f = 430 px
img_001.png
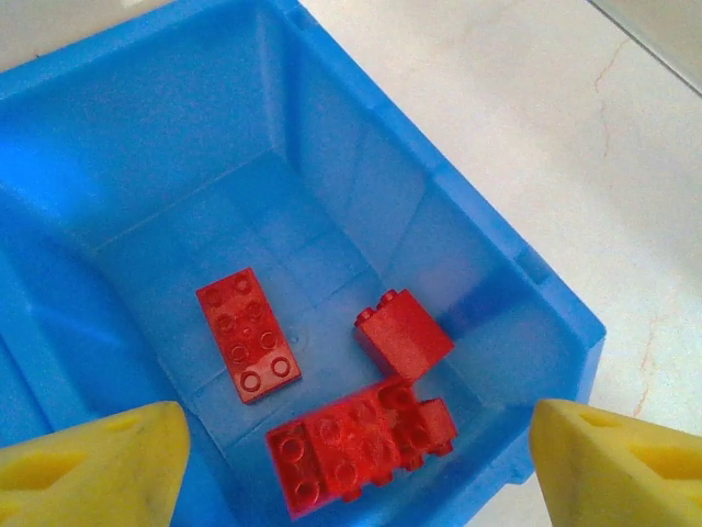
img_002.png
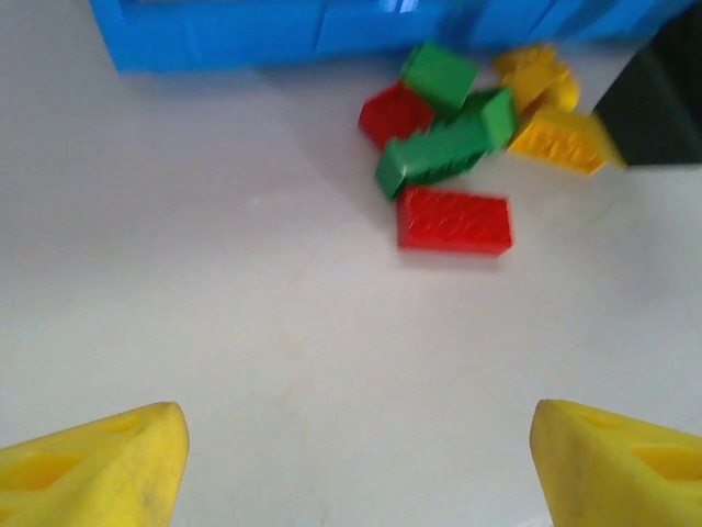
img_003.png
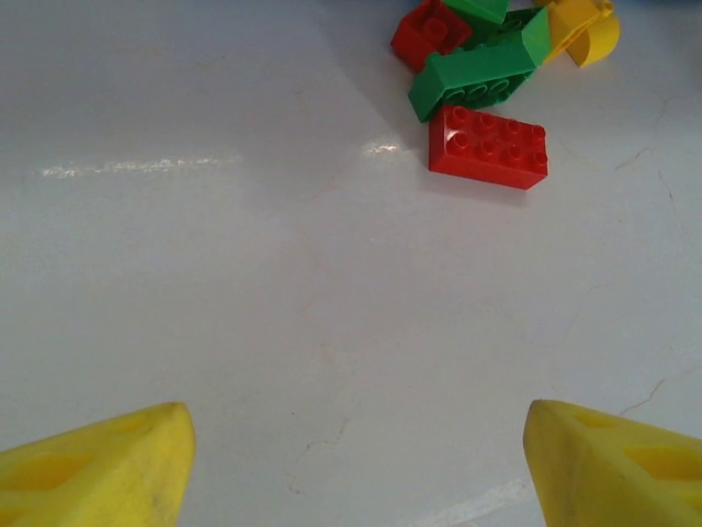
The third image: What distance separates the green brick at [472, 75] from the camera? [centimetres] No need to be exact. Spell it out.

Twenty-two centimetres.

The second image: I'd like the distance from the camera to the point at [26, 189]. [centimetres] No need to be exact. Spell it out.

Twenty-two centimetres.

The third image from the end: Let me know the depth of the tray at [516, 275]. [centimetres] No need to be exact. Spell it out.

Fifteen centimetres.

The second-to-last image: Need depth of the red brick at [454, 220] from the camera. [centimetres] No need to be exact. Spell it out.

Twenty-four centimetres.

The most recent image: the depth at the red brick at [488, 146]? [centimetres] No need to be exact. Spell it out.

Twenty-three centimetres.

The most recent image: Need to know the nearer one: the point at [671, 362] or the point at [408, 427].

The point at [408, 427].

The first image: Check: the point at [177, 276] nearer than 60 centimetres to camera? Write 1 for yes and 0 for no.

1

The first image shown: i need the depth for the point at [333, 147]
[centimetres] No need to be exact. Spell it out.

Twenty-one centimetres.

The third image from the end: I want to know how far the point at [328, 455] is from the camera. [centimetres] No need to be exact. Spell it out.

Eighteen centimetres.

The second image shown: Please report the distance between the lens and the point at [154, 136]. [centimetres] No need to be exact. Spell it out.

Twenty-four centimetres.

